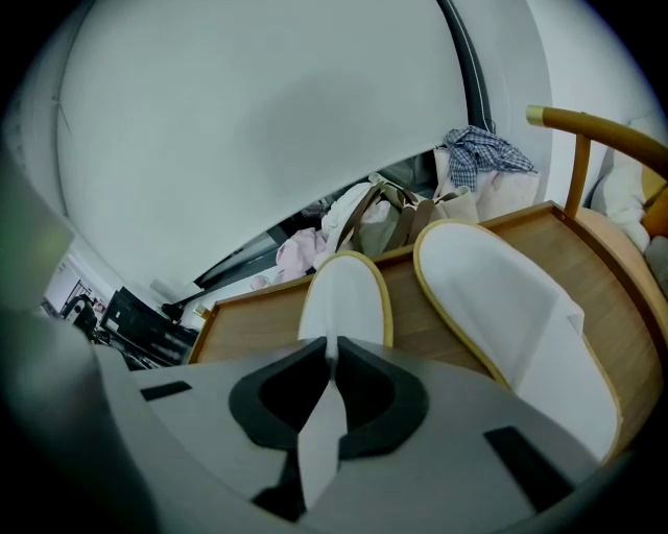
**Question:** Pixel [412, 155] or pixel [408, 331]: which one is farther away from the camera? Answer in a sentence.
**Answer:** Of the pair pixel [412, 155] and pixel [408, 331], the one farther out is pixel [412, 155].

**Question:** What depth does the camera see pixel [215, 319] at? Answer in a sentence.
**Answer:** The depth at pixel [215, 319] is 0.275 m.

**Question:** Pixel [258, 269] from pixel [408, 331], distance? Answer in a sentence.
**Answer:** The Euclidean distance from pixel [258, 269] to pixel [408, 331] measures 0.899 m.

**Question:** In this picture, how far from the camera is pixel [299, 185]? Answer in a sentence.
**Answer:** Looking through the camera, pixel [299, 185] is about 0.495 m away.

